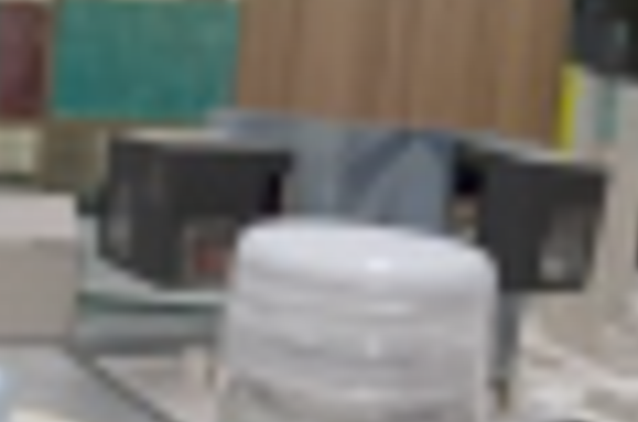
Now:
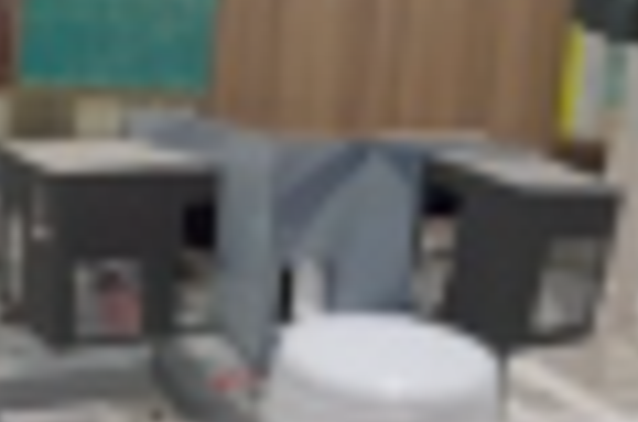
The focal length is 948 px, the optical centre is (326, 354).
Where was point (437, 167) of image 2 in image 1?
[466, 149]
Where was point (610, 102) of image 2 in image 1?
[604, 136]
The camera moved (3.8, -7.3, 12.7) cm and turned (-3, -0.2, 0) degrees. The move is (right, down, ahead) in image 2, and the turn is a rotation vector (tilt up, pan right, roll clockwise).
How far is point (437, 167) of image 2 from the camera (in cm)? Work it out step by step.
Same point in image 1: (466, 149)
Lens distortion: small
Without the rotation = (466, 149) rotated by (3, 0.2, 0) degrees = (471, 96)
Parallax in y = 96 - 167 = -71 px
Pixels from centre = 96 - 354 = -258 px
Depth = (focal length · move down - pixels from centre · move ahead) / parallax = (948 · (-7.3) - (-258) · 12.7) / (-71) = (-6920.4 - (-3276.6)) / (-71) = -3643.8 / (-71) = 51.3 cm
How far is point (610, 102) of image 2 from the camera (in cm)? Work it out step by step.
Same point in image 1: (604, 136)
Lens distortion: too large to triangulate
Depth by eye ≈ 207.4 cm
